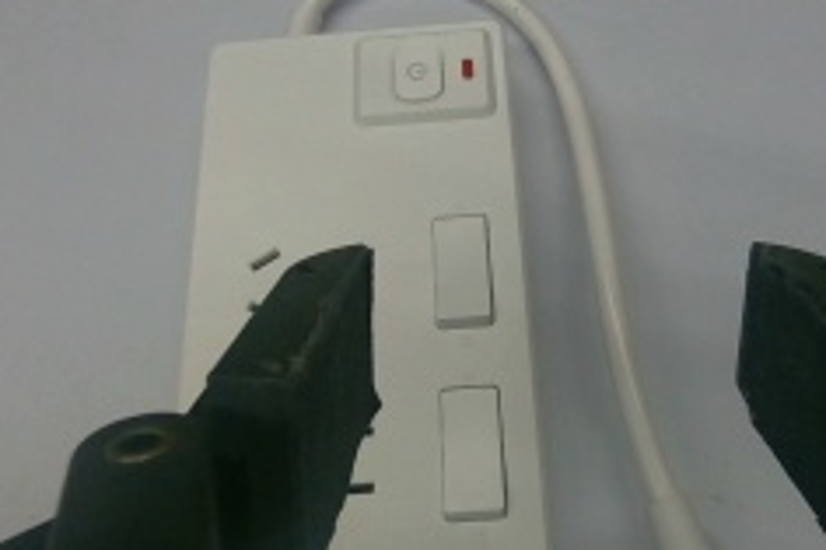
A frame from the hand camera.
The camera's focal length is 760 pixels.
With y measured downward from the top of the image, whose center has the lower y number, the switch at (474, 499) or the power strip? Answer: the power strip
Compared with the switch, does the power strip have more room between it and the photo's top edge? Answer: no
